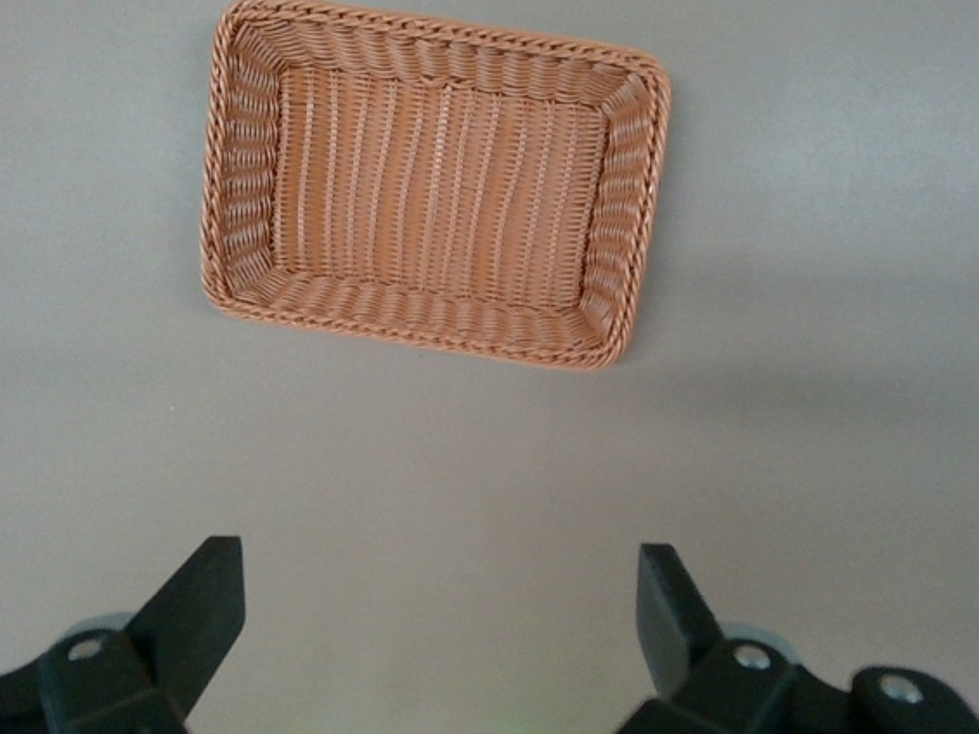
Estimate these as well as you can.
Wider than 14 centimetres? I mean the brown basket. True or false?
true
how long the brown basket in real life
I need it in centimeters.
34.3
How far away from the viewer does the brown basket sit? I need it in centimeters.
56.4
